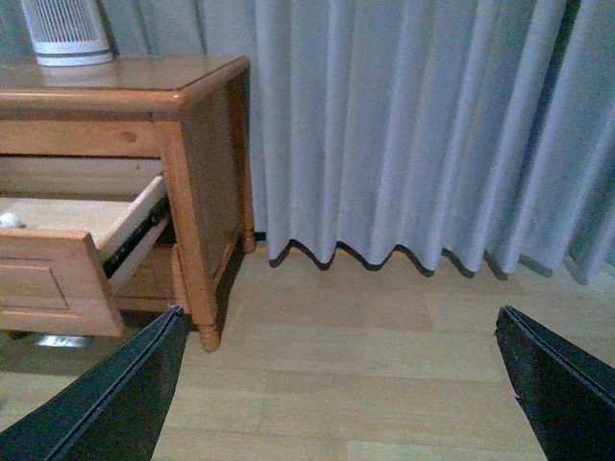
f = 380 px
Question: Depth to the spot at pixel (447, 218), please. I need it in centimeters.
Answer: about 95.9 cm

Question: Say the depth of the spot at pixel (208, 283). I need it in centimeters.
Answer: about 66.7 cm

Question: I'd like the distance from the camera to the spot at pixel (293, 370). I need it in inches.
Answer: about 29.0 in

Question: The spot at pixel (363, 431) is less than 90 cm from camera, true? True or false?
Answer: true

